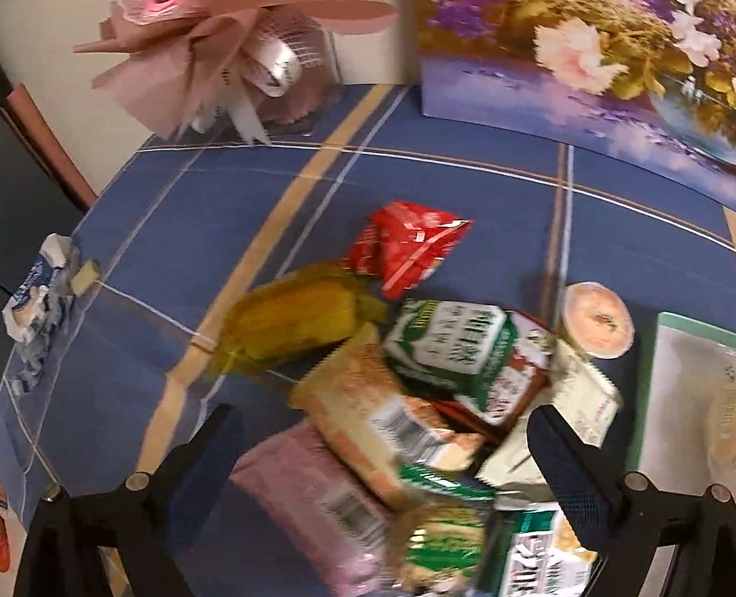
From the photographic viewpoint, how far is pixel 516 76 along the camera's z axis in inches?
10.22

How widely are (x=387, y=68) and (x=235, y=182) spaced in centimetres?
23.9

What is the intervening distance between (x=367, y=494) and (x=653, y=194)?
0.340m

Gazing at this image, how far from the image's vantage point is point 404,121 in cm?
34.1

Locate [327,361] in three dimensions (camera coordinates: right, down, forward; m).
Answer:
(-0.023, 0.035, 0.195)

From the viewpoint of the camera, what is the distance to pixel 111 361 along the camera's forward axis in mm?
259

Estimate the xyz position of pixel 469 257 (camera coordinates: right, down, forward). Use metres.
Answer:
(0.071, -0.029, 0.239)

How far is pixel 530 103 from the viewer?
0.897ft

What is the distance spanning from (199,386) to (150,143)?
489 millimetres

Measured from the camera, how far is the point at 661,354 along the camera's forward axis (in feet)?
0.553

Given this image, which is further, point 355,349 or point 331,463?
point 355,349

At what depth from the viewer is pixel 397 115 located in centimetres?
35.1

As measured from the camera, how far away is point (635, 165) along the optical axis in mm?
257

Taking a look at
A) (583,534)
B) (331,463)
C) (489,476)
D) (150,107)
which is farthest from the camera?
(150,107)

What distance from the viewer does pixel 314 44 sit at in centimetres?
25.4

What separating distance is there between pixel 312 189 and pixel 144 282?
0.191 m

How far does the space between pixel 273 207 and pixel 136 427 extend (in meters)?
0.226

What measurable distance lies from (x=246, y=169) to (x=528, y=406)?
34.9 centimetres

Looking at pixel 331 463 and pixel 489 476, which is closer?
pixel 489 476

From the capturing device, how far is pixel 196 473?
0.069m

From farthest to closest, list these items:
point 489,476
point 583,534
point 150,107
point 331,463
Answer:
point 150,107 > point 331,463 > point 489,476 > point 583,534

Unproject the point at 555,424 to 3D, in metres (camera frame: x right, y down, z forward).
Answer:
(0.052, 0.035, 0.084)

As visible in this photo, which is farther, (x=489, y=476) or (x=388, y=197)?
(x=388, y=197)
